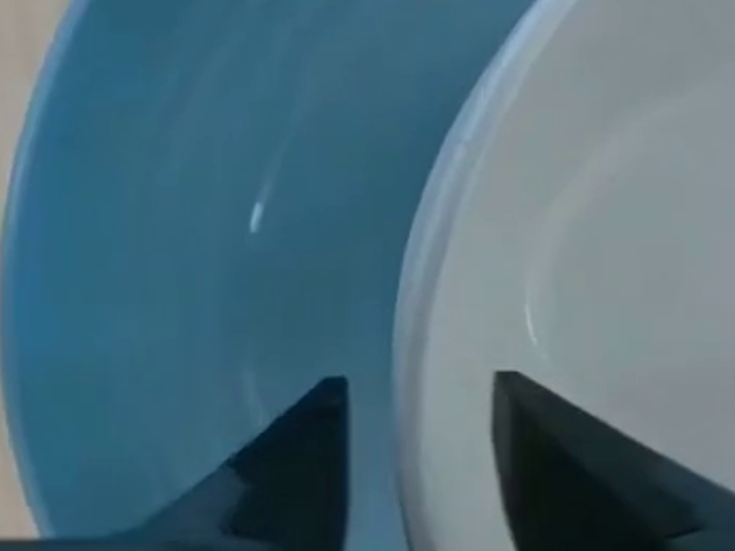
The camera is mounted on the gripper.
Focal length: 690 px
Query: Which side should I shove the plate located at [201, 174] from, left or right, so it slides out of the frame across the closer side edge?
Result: Right
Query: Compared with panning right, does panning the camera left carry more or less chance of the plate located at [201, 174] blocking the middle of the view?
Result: More
